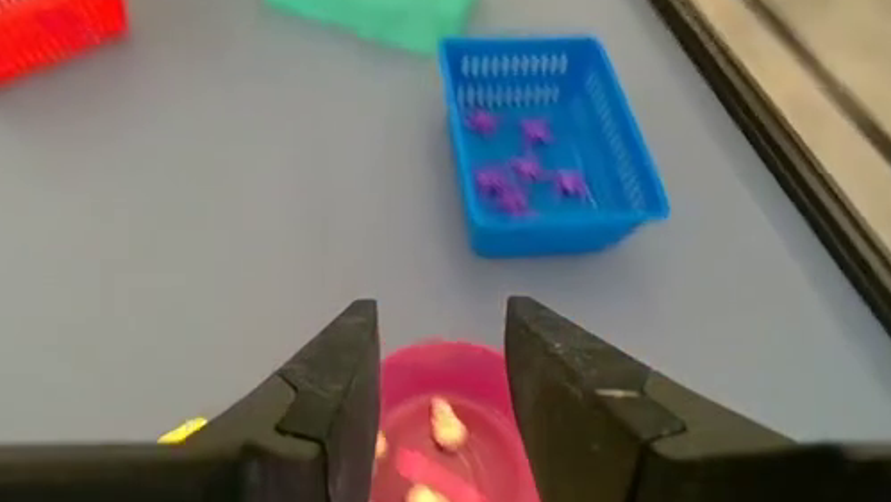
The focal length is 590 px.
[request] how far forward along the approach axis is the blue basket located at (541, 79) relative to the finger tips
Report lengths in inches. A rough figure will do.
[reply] 13 in
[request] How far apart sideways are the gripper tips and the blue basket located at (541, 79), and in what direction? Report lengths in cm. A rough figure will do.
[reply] right 10 cm
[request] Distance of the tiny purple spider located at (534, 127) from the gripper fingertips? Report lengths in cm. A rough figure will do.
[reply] 34 cm
